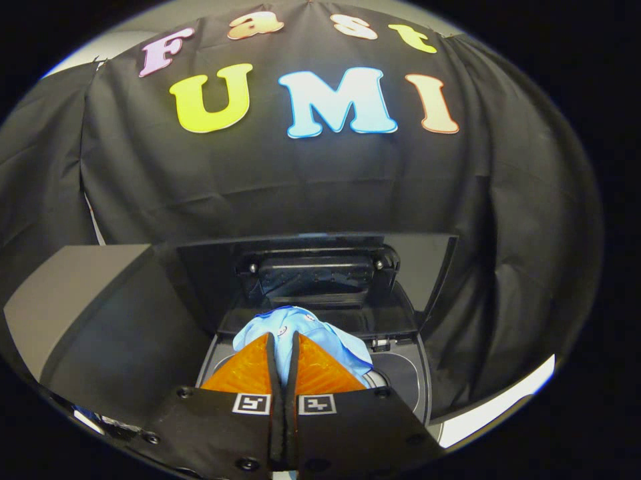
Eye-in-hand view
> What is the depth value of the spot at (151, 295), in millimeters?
roughly 240 mm
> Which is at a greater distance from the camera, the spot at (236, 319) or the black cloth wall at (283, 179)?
the black cloth wall at (283, 179)
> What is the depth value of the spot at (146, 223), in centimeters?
roughly 65.9 cm
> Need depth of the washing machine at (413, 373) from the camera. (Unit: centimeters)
roughly 26.0 cm
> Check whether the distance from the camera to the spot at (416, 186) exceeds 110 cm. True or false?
false
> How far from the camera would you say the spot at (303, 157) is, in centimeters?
roughly 67.1 cm
